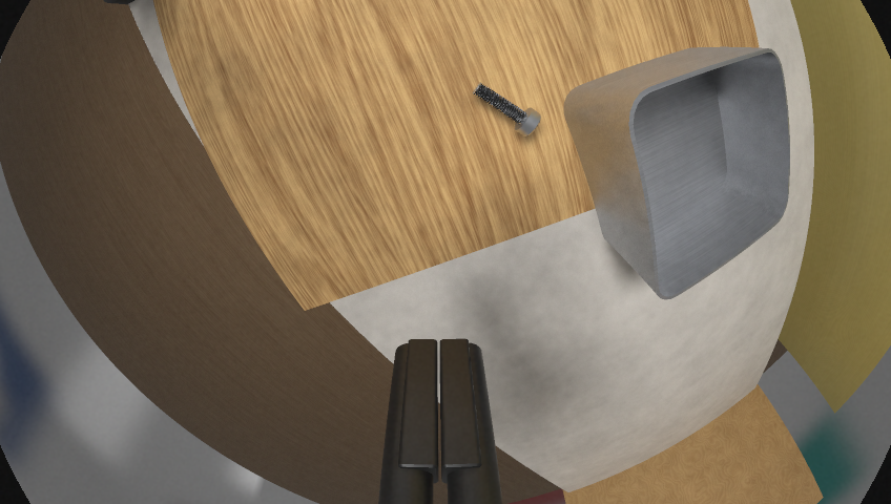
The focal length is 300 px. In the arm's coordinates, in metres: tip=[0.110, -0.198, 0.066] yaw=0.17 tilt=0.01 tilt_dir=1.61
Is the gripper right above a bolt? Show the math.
Bolt: at (521, 117)
Spot straight below the gripper: (437, 218)
Error right in the picture ~ 0.043 m
Error up in the picture ~ 0.062 m
Picture right, in the arm's axes = (cos(yaw), sin(yaw)) = (cos(0.17), sin(0.17)) = (0.986, 0.169)
Picture up, in the arm's axes = (-sin(yaw), cos(yaw)) = (-0.169, 0.986)
Move = error right * picture right + error up * picture up = 0.043 * (0.986, 0.169) + 0.062 * (-0.169, 0.986) = (0.032, 0.068) m
Goal = tip + move = (0.110, -0.198) + (0.032, 0.068) = (0.142, -0.130) m
Length of the move = sqrt(0.032**2 + 0.068**2) = 0.075 m
Lined up (within 0.02 m)? 0.075 >= 0.02, so no
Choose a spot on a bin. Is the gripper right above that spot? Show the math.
Bin: at (685, 159)
Spot straight below the gripper: (437, 218)
Error right in the picture ~ 0.170 m
Error up in the picture ~ 0.051 m
Picture right, in the arm's axes = (cos(yaw), sin(yaw)) = (cos(0.17), sin(0.17)) = (0.986, 0.169)
Picture up, in the arm's axes = (-sin(yaw), cos(yaw)) = (-0.169, 0.986)
Move = error right * picture right + error up * picture up = 0.170 * (0.986, 0.169) + 0.051 * (-0.169, 0.986) = (0.159, 0.079) m
Goal = tip + move = (0.110, -0.198) + (0.159, 0.079) = (0.269, -0.119) m
Length of the move = sqrt(0.159**2 + 0.079**2) = 0.178 m
Lined up (within 0.02 m)? 0.178 >= 0.02, so no
